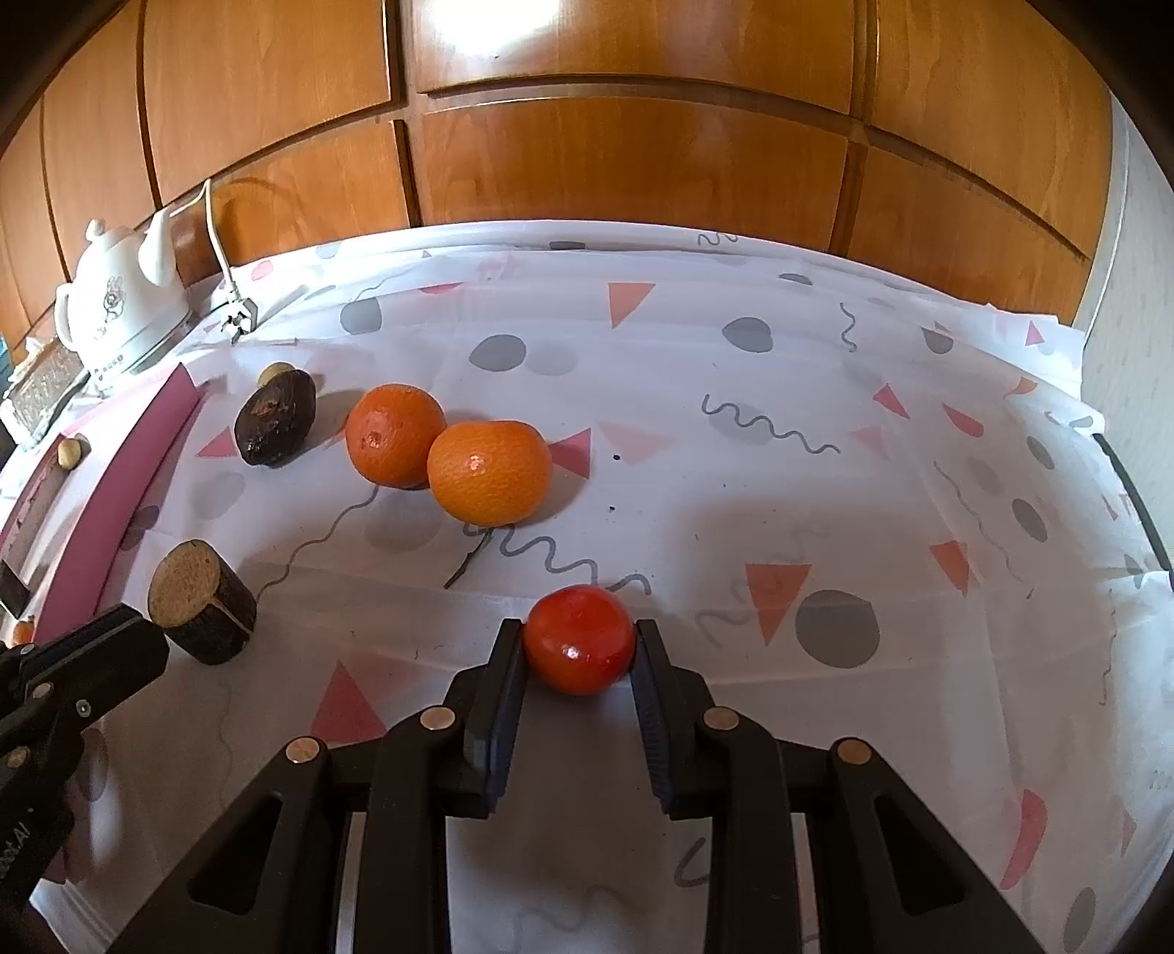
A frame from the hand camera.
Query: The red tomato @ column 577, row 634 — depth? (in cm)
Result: 10.4cm
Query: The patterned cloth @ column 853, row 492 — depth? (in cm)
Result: 16.4cm
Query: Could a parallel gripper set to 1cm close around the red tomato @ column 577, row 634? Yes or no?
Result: No
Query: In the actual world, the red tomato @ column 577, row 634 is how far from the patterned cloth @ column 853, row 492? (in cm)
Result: 13.6cm
